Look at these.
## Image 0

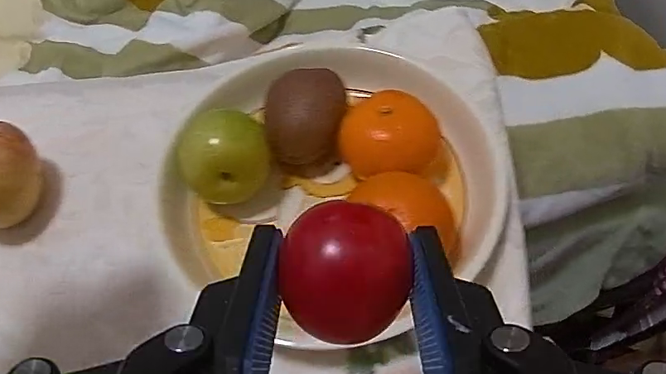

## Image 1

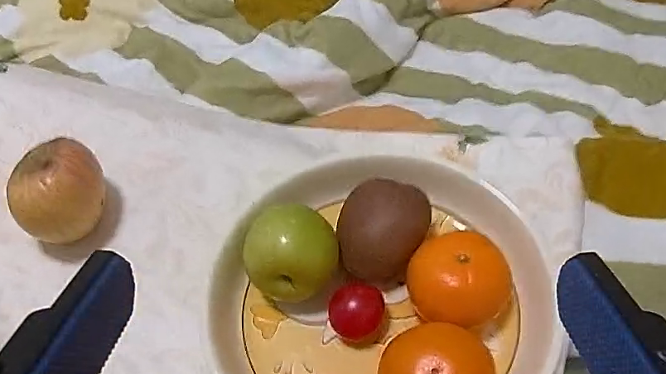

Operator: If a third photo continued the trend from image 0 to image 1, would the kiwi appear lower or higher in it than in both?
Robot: lower
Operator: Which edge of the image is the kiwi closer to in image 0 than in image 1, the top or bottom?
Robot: top
